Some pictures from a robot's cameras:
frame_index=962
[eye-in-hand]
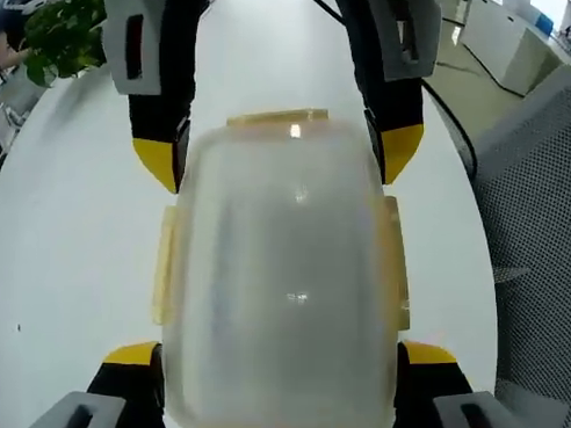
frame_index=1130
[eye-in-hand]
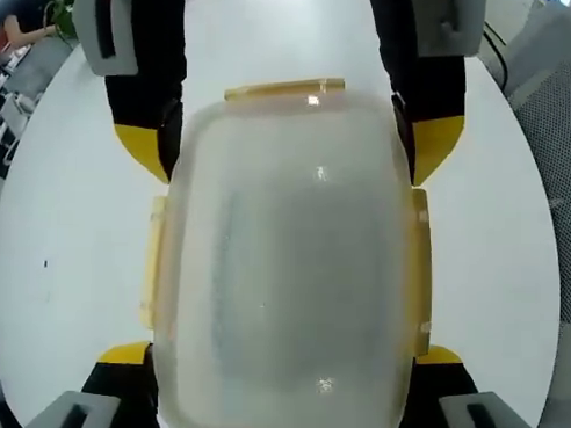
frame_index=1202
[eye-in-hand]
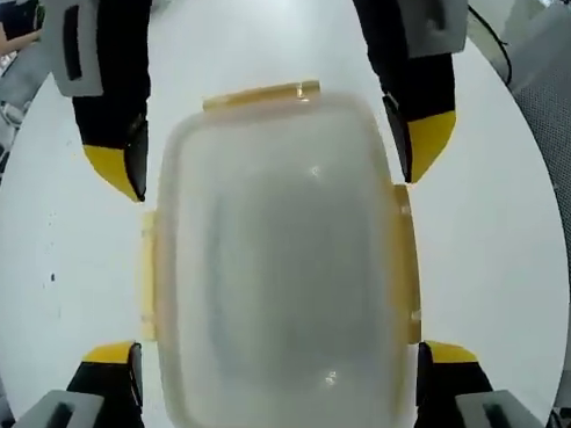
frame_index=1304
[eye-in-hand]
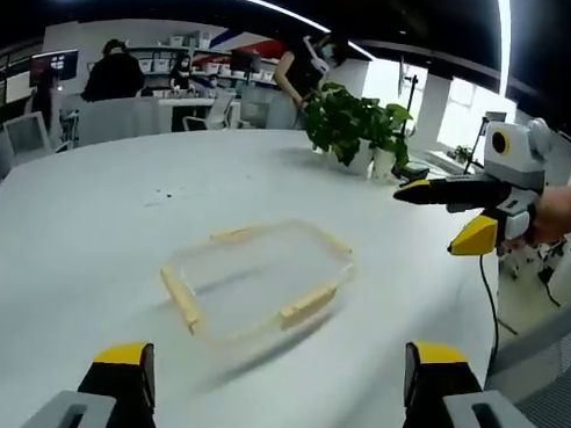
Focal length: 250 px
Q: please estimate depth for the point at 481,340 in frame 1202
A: 11.9 centimeters
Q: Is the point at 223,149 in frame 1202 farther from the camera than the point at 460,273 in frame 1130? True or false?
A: true
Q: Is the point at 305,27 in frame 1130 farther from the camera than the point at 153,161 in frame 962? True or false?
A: true
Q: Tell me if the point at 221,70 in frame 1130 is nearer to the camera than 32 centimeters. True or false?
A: true
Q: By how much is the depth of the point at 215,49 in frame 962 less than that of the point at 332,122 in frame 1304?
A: 38.2 centimeters
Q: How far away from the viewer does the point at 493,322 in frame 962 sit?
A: 13.1 centimeters
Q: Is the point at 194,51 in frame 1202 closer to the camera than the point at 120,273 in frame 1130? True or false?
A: false
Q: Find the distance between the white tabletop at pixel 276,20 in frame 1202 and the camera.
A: 24.9 centimeters
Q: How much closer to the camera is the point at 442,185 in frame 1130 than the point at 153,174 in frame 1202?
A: 5.3 centimeters
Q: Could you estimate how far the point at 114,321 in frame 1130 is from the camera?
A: 17.1 centimeters
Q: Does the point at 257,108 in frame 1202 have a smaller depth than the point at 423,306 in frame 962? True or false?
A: false
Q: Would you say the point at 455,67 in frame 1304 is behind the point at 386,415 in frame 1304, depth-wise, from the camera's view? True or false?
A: true
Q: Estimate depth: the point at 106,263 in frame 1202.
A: 19.2 centimeters
